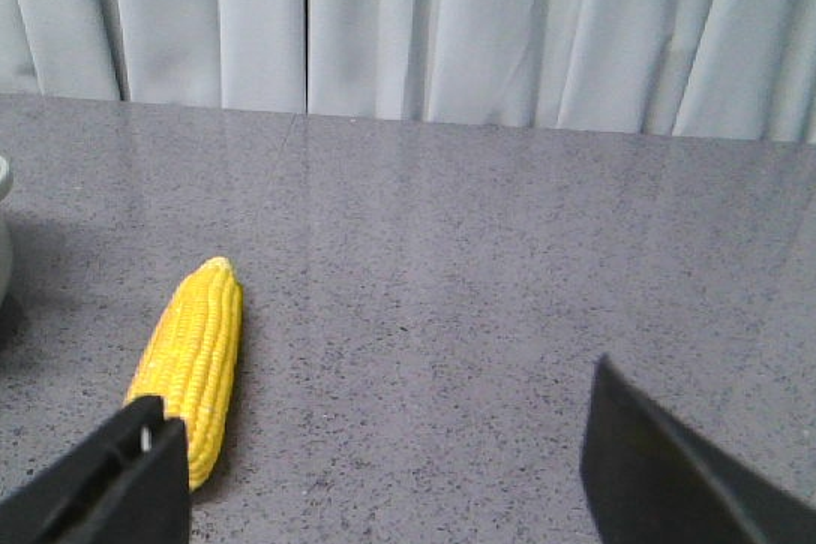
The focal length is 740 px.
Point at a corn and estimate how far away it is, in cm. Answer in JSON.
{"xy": [186, 367], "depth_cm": 37.2}
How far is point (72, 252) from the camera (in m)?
0.542
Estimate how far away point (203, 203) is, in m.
0.613
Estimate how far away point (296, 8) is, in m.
0.719
